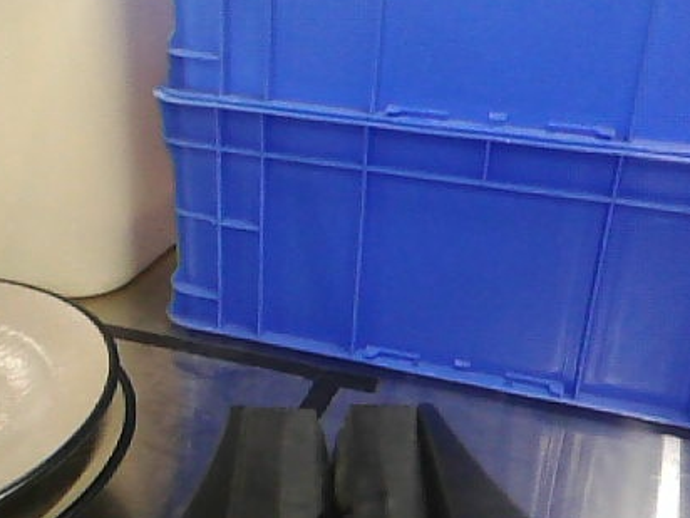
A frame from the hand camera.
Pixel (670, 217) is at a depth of 0.449 m.
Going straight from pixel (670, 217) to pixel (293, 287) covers 0.227 m.
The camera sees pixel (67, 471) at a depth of 0.344 m.
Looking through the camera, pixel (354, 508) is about 0.093 m away.
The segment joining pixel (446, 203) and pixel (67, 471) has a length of 0.252 m.
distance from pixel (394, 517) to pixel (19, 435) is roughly 0.320 m
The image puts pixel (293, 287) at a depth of 0.533 m.
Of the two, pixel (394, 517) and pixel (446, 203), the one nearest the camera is pixel (394, 517).
